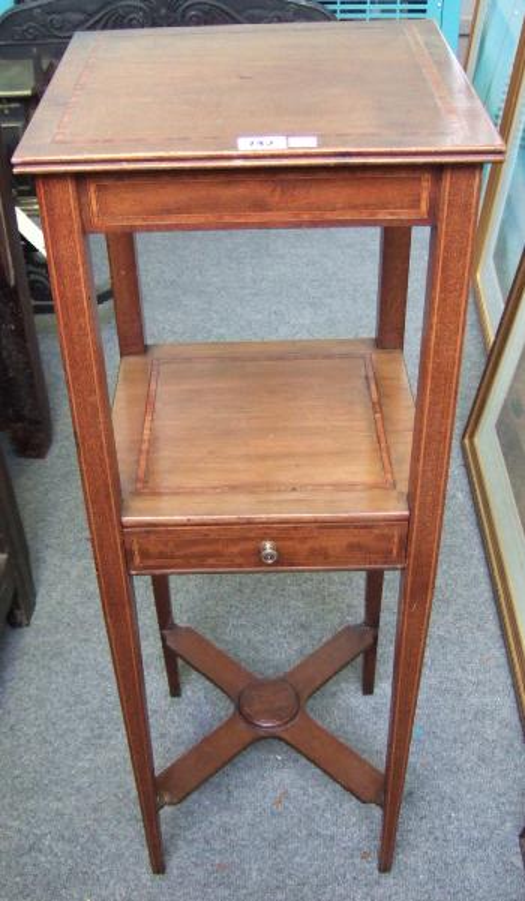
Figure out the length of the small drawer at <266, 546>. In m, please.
Roughly 0.25 m at its longest.
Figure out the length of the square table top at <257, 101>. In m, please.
Roughly 0.35 m at its longest.
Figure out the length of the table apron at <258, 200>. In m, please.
Roughly 0.27 m at its longest.
